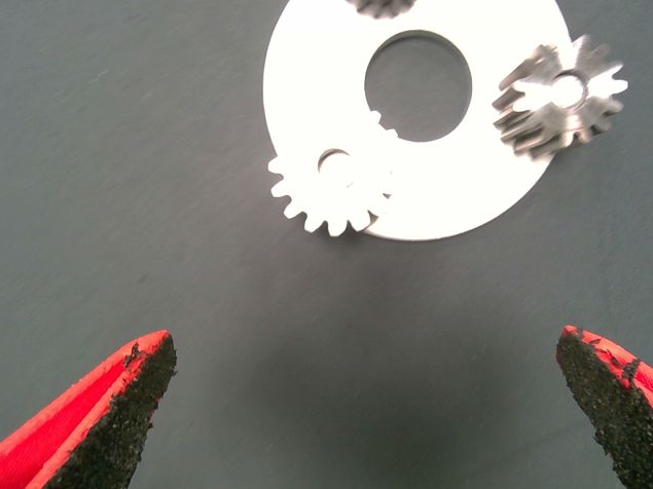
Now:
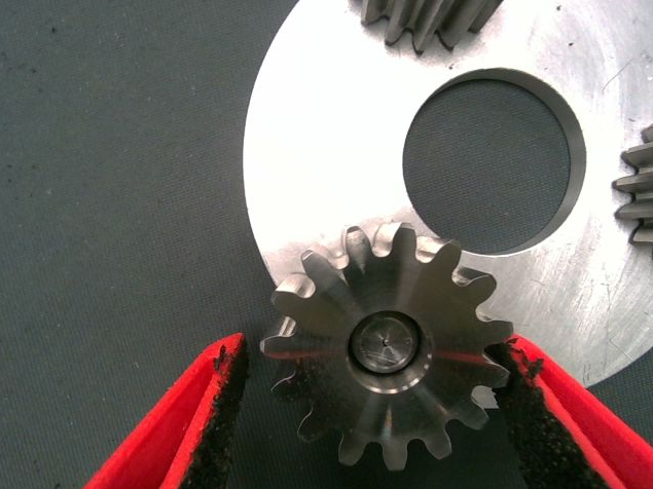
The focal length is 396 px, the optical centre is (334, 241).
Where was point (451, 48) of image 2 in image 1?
[396, 15]
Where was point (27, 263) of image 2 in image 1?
[131, 139]
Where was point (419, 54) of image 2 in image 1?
[376, 18]
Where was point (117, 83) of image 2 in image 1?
[191, 30]
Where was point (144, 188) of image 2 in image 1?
[205, 95]
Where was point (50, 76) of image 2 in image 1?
[151, 24]
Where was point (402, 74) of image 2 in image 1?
[365, 30]
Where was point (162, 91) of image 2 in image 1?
[219, 36]
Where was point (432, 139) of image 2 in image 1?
[383, 72]
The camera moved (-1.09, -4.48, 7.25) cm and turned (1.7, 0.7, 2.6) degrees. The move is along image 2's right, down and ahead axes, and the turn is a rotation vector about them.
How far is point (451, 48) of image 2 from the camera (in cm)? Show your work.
Match in image 1: (396, 15)
Lens distortion: small
With the camera's turn undone = (396, 15) rotated by (-1.7, -0.7, -2.6) degrees = (380, 28)
Disparity in x = 380 - 451 = -71 px
Pixels from centre = 380 - 334 = 46 px
Depth = (focal length · move right - pixels from centre · move ahead) / disparity = (396 · (-1.09) - 46 · 7.25) / (-71) = (-431.64 - 333.5) / (-71) = -765.14 / (-71) = 10.8 cm
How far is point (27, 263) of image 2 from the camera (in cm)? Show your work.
Match in image 1: (131, 139)
Lens distortion: small
With the camera's turn undone = (131, 139) rotated by (-1.7, -0.7, -2.6) degrees = (122, 160)
Disparity in y = 160 - 263 = -103 px
Pixels from centre = 160 - 241 = -81 px
Depth = (focal length · move down - pixels from centre · move ahead) / disparity = (396 · (-4.48) - (-81) · 7.25) / (-103) = (-1774.08 - (-587.25)) / (-103) = -1186.83 / (-103) = 11.5 cm
